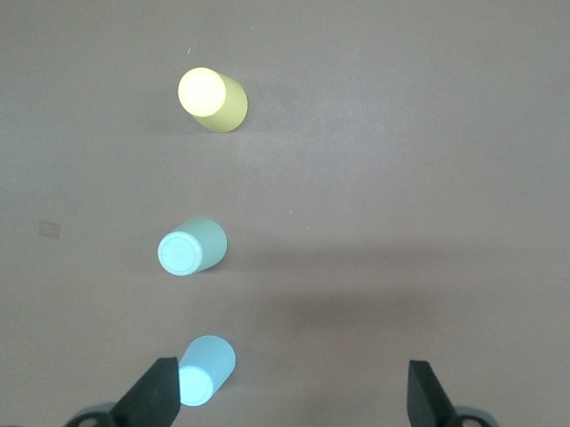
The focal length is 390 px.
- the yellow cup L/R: Left
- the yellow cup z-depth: 44.9 centimetres
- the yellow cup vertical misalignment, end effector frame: 17.9 centimetres up
